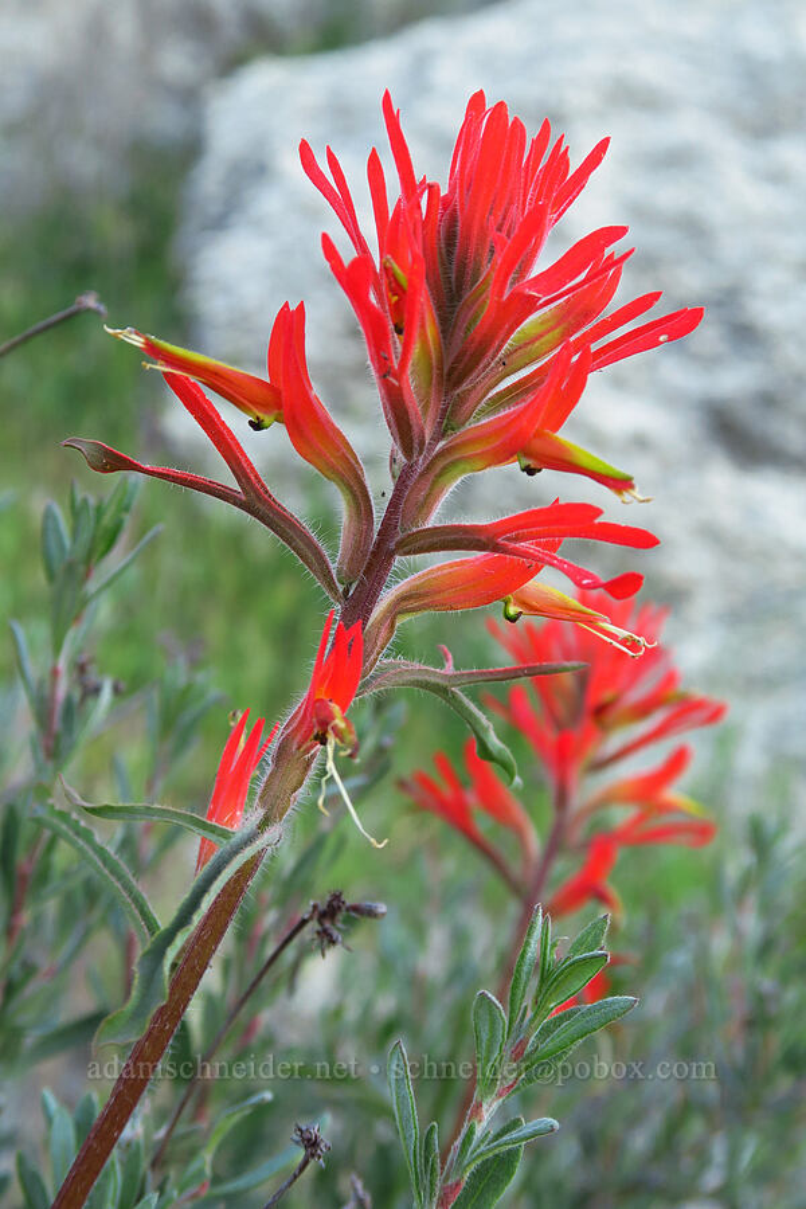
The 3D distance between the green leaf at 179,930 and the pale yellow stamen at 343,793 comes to 1 in.
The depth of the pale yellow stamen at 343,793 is 8 in.
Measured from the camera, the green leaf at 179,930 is 8 in away.
